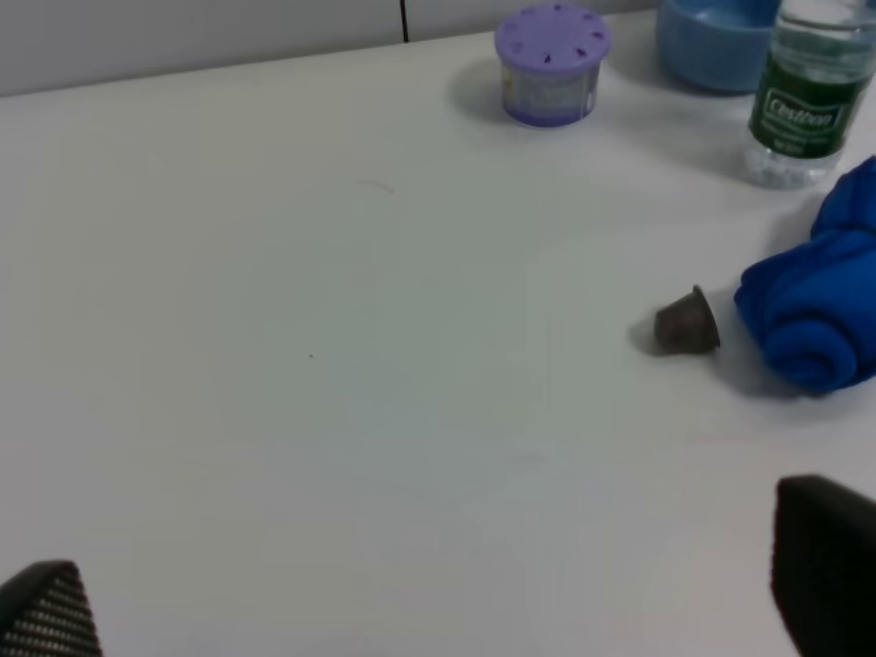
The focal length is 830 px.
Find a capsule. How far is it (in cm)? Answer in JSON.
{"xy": [687, 323], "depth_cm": 43.8}
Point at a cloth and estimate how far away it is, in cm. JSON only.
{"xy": [815, 308], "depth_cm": 40.4}
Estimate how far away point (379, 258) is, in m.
0.51
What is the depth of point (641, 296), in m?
0.48
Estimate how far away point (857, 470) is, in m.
0.40
